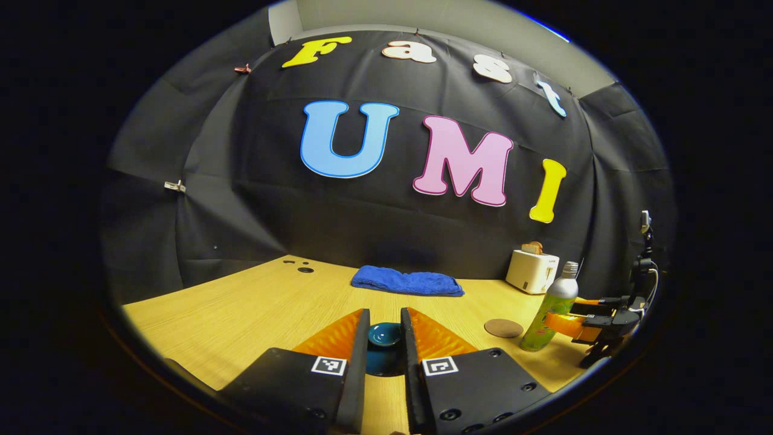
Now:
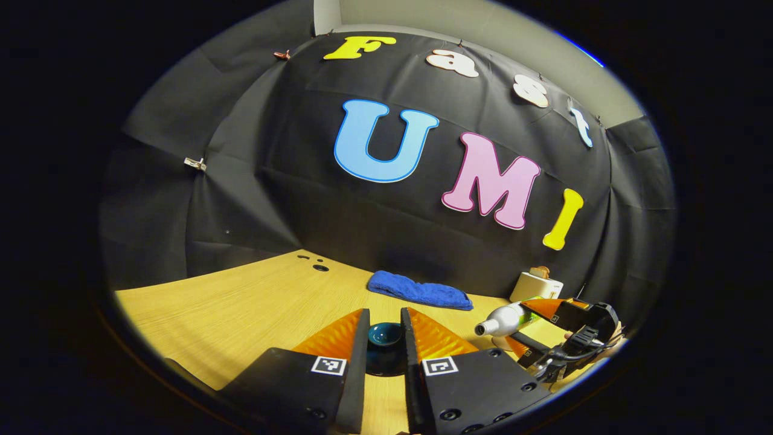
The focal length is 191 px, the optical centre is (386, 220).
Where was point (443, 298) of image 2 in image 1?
[430, 286]
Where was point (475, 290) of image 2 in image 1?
[465, 274]
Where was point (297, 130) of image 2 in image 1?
[264, 140]
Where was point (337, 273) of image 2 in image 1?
[323, 273]
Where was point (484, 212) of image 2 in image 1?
[460, 193]
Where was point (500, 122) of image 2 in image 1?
[463, 102]
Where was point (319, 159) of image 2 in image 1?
[288, 164]
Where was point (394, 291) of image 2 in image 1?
[378, 284]
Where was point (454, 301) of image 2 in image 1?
[442, 288]
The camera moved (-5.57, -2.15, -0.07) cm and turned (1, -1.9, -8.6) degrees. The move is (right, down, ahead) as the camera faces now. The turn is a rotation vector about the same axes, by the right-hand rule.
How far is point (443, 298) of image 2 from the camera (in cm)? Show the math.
Same point in image 1: (430, 286)
Lens distortion: too large to triangulate
Depth by eye ≈ 52.6 cm
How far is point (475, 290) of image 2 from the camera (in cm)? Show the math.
Same point in image 1: (465, 274)
Lens distortion: too large to triangulate
Depth by eye ≈ 65.4 cm
